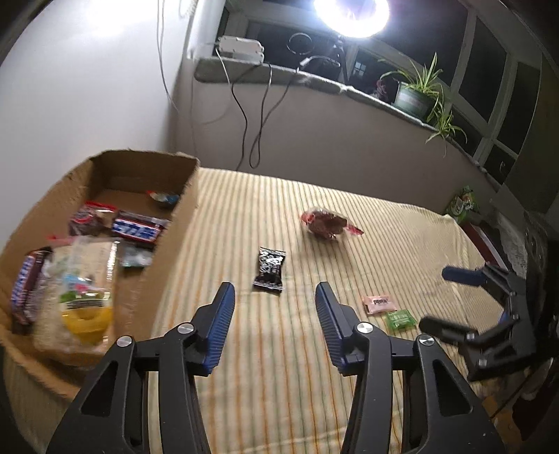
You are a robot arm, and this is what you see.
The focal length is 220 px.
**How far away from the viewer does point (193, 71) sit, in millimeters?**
around 445 millimeters

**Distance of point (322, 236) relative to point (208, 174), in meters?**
around 0.198 meters

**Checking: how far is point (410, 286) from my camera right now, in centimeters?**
around 24.4 centimeters

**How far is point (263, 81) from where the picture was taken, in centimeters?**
around 48.4 centimeters

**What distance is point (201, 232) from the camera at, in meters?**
around 0.234 meters

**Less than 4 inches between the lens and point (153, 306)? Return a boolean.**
false

